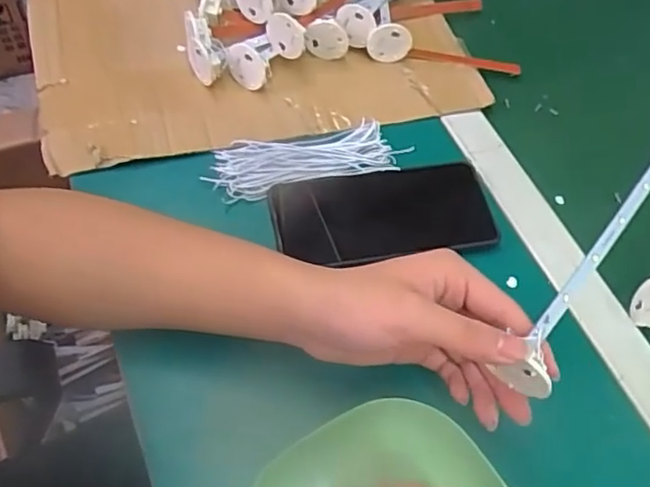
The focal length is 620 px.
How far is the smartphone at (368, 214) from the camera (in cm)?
46.5
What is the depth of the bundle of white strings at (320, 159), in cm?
48.0
